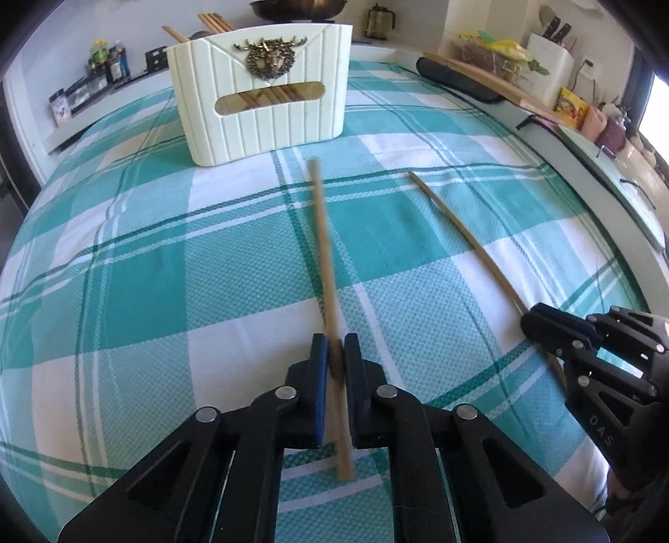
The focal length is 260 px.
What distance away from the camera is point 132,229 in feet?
0.53

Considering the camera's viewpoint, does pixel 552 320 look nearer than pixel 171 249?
Yes

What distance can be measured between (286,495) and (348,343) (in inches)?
3.14

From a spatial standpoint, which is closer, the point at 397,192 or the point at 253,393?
the point at 253,393

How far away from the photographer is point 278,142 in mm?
215

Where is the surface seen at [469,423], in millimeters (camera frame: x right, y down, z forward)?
(42, 45, 61)

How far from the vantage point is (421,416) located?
6.6 cm

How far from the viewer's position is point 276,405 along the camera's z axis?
72 millimetres

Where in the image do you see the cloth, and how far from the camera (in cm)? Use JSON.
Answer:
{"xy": [126, 259], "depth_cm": 14.6}

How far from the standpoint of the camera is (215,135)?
0.594 ft

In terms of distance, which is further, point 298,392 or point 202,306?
point 202,306

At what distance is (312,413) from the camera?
0.07 m

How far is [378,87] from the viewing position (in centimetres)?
37.1

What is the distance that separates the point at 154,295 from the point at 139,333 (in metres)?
0.03

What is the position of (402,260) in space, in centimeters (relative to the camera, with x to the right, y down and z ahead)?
(4.4, -1.0, 15.9)

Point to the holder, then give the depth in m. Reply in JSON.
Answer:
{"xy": [261, 90], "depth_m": 0.166}

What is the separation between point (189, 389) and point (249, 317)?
51 mm

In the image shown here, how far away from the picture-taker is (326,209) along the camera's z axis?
178 millimetres

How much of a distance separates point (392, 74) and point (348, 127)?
1.240 ft
